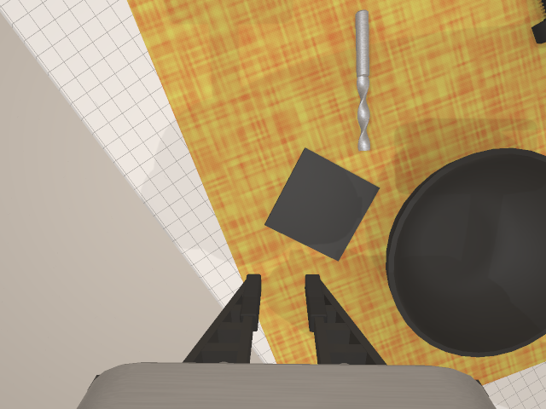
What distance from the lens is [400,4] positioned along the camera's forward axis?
17.2 cm

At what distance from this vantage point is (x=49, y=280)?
3.692 feet

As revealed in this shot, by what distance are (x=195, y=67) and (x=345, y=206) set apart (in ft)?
0.39

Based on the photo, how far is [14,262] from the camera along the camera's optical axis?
1.11 meters

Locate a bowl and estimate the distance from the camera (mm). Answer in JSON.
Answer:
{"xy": [473, 254], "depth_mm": 196}

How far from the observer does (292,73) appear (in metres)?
0.17

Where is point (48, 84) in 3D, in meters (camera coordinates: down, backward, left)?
(-0.407, -1.019, 0.763)

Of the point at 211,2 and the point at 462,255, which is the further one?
the point at 462,255

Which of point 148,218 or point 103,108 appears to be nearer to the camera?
point 103,108

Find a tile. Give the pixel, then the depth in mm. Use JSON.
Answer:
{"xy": [322, 204], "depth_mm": 185}

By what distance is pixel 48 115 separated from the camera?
1034mm

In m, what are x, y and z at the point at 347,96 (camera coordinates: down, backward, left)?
(-0.064, -0.178, -0.044)

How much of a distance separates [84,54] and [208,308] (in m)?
1.14

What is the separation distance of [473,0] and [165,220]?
0.731 ft

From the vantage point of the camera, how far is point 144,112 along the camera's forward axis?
0.17 m

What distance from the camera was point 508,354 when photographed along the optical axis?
0.21 m

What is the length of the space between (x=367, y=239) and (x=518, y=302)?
0.10 meters

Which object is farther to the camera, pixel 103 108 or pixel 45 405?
pixel 45 405

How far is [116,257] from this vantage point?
3.702ft
